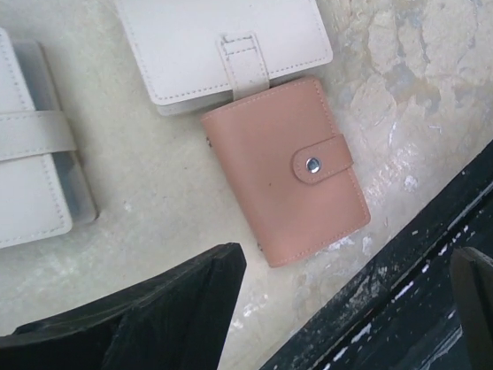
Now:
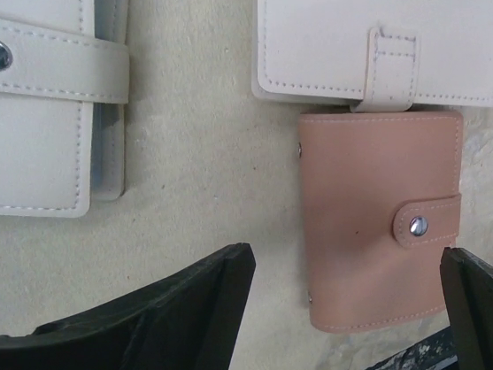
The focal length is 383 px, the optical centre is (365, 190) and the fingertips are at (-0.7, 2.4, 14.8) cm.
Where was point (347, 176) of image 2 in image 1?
[247, 147]
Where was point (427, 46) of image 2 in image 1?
[263, 37]
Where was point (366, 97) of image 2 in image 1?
[233, 87]
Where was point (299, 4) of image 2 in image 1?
[161, 42]
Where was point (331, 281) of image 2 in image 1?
[267, 227]
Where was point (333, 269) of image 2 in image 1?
[265, 218]
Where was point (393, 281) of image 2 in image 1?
[313, 212]
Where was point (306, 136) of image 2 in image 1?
[208, 130]
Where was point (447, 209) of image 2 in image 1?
[331, 146]
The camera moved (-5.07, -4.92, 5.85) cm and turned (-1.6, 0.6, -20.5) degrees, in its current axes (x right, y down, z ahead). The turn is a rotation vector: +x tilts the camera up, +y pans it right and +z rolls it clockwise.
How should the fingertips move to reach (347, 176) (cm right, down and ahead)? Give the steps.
In image 1: (247, 147)
Lens distortion: small
With the camera's turn undone = (247, 147) rotated by (1.6, -0.6, 20.5) degrees = (267, 97)
Parallax in x = 267 - 347 = -80 px
Pixels from centre = 267 - 365 = -98 px
Depth = (focal length * move right - pixels from centre * move ahead) / parallax = (383 * (-5.07) - (-98) * 5.85) / (-80) = (-1941.81 - (-573.3)) / (-80) = -1368.51 / (-80) = 17.1 cm
Right of the camera = (x - centre x) * depth / focal length = (347 - 365) * 17.1 / 383 = -0.8 cm
Down from the camera = (y - centre y) * depth / focal length = (176 - 190) * 17.1 / 383 = -0.6 cm
Offset = (right, down, depth) - fingertips = (-0.8, -0.6, 17.1) - (-0.7, 2.4, 14.8) = (-0.1, -3.0, 2.3) cm
Would closing now pinch that exact spot? no
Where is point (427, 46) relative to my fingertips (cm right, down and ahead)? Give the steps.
In image 1: (263, 37)
Lens distortion: small
With the camera's turn undone = (263, 37) rotated by (1.6, -0.6, 20.5) degrees = (320, -3)
Parallax in x = 320 - 427 = -107 px
Pixels from centre = 320 - 365 = -45 px
Depth = (focal length * move right - pixels from centre * move ahead) / parallax = (383 * (-5.07) - (-45) * 5.85) / (-107) = (-1941.81 - (-263.25)) / (-107) = -1678.56 / (-107) = 15.7 cm
Right of the camera = (x - centre x) * depth / focal length = (427 - 365) * 15.7 / 383 = 2.5 cm
Down from the camera = (y - centre y) * depth / focal length = (46 - 190) * 15.7 / 383 = -5.9 cm
Offset = (right, down, depth) - fingertips = (2.5, -5.9, 15.7) - (-0.7, 2.4, 14.8) = (3.2, -8.3, 0.9) cm
Would closing now pinch that exact spot? no
